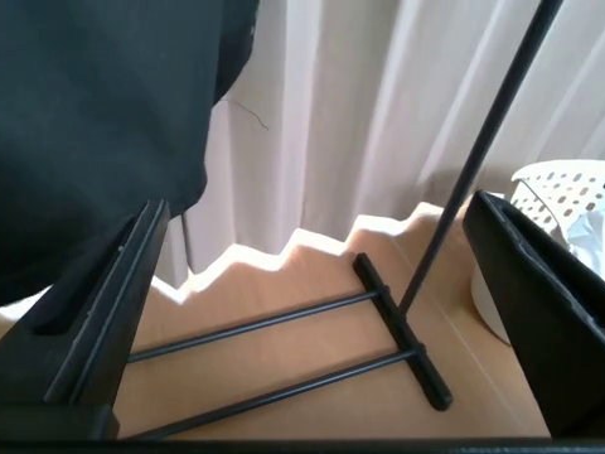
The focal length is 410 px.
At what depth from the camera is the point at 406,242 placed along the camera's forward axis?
3.926 feet

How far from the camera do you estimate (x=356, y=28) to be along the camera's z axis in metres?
0.740

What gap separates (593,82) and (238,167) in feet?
3.058

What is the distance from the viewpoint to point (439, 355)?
37.17 inches

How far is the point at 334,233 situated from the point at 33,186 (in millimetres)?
922

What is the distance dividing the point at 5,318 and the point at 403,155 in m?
1.020

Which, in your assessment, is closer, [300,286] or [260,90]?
[260,90]

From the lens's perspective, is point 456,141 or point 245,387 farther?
point 456,141

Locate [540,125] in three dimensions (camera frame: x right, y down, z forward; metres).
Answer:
(0.645, -0.276, 1.143)

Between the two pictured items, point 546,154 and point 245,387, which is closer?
point 245,387

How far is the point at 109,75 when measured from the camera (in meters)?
0.259

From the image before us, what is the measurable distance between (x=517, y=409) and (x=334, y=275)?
1.610 ft

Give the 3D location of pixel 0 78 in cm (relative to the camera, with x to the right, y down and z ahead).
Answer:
(-15.6, -7.6, 20.4)

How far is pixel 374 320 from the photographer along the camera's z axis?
0.990 m

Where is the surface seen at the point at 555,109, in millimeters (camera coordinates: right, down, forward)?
(667, -312, 1111)

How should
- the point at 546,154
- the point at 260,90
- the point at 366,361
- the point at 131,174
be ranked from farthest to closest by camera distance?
the point at 546,154, the point at 366,361, the point at 260,90, the point at 131,174

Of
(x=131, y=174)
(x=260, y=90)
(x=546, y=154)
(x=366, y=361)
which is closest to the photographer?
(x=131, y=174)

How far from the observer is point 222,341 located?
918mm

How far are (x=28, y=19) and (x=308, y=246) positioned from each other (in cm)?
96.9

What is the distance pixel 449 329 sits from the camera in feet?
3.261

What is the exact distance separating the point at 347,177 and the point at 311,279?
0.278m

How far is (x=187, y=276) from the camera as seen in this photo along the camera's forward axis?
976mm

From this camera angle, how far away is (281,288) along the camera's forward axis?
3.410ft
